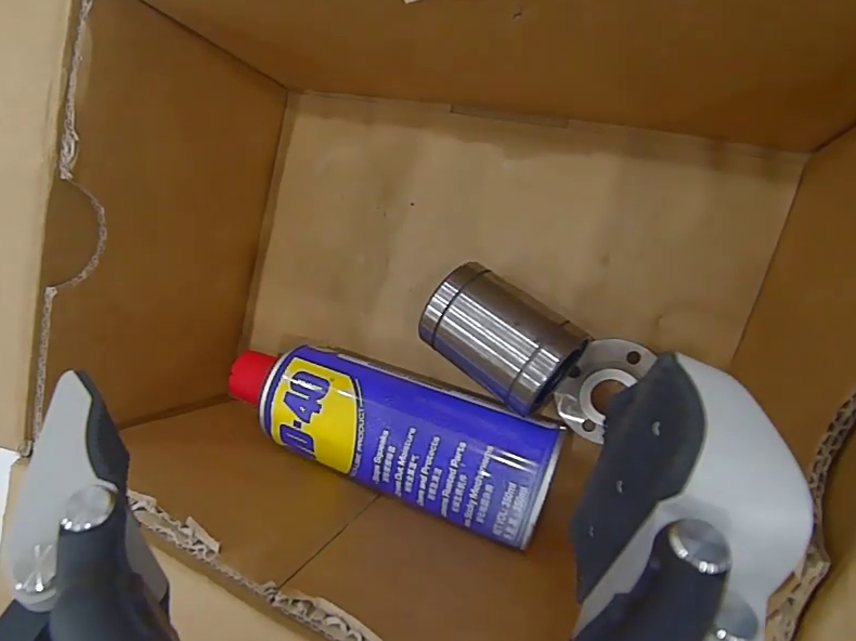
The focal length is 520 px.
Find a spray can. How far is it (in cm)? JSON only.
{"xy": [467, 461], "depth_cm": 24.5}
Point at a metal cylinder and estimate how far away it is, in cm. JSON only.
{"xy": [487, 326], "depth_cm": 24.0}
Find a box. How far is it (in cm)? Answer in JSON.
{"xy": [733, 123], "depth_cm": 20.6}
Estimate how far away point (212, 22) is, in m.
0.234
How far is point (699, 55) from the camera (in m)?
0.161
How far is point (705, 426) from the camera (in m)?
0.077
